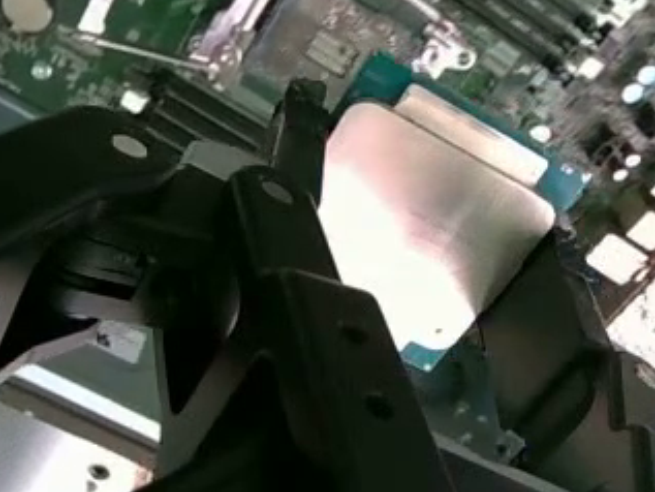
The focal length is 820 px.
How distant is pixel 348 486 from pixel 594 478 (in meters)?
0.045

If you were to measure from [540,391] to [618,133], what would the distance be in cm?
24.4

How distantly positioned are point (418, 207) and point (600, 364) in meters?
0.043

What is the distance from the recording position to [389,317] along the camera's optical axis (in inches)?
6.07

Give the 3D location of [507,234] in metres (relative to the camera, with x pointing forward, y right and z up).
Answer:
(0.148, 0.033, 0.002)

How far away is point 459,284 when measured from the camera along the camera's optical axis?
15.2 cm

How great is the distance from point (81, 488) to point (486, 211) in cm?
38.4

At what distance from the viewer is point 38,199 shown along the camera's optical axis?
3.54 inches

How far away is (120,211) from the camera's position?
101 mm

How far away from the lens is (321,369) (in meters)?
0.078

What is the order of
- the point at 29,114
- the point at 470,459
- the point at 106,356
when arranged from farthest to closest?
the point at 29,114 > the point at 106,356 > the point at 470,459

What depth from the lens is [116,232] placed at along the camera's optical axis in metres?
0.100

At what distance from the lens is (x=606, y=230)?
1.151 ft

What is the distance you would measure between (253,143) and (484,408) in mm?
156

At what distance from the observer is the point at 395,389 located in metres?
0.081

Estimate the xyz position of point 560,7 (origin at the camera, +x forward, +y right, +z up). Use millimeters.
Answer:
(322, 93, 95)

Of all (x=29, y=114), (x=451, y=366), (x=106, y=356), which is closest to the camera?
(x=106, y=356)

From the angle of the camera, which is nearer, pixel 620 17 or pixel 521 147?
pixel 521 147

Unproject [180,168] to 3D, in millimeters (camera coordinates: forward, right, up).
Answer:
(115, -20, 11)

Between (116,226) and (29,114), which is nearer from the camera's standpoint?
(116,226)

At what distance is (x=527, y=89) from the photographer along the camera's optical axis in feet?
1.128

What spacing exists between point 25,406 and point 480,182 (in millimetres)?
168
